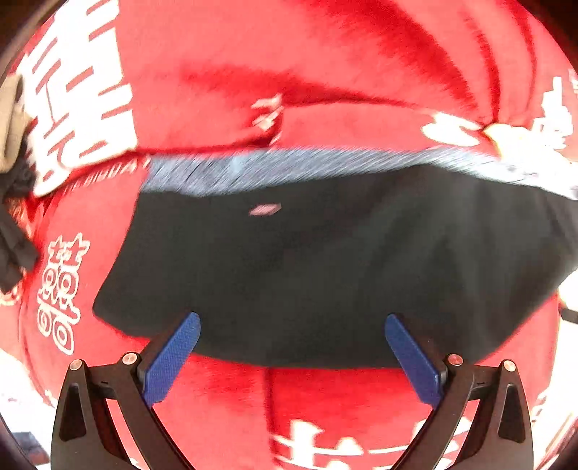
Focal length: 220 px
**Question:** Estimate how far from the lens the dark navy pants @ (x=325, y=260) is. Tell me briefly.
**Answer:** Somewhere near 0.173 m.

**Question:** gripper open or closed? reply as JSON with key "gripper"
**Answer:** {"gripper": "open"}

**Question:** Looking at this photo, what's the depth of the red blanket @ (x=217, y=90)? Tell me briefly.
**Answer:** Roughly 0.223 m from the viewpoint.

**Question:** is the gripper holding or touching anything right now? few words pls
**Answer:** not holding anything

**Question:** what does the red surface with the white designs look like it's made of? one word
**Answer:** Fabric

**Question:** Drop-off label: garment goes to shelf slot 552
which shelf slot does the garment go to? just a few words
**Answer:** shelf slot 552

